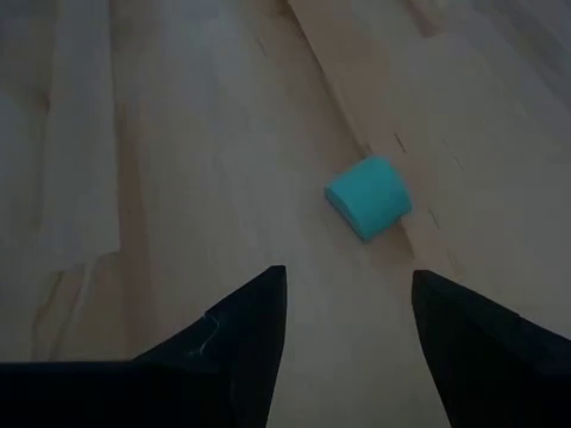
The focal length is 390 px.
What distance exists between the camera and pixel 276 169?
21.7 cm

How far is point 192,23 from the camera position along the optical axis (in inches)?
12.01

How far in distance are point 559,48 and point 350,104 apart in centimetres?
13.1

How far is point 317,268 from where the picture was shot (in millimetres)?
184

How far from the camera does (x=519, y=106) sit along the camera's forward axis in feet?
0.671

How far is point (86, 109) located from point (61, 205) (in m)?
0.077

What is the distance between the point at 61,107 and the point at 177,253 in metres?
0.160

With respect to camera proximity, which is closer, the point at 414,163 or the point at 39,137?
the point at 414,163

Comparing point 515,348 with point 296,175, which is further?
point 296,175

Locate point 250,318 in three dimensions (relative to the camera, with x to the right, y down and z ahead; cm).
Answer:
(-0.6, 2.0, 7.4)

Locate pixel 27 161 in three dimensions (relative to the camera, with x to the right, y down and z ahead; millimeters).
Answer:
(-165, -34, 262)

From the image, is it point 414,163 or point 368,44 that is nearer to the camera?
point 414,163

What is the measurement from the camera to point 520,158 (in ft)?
0.618

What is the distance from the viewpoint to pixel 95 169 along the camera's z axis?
0.809 feet

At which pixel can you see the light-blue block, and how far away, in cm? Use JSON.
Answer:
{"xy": [368, 195], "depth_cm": 17.8}

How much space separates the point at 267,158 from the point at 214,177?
31mm

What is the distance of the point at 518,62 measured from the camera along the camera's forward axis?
22.0 centimetres

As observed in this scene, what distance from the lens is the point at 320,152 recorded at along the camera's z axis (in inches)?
8.54
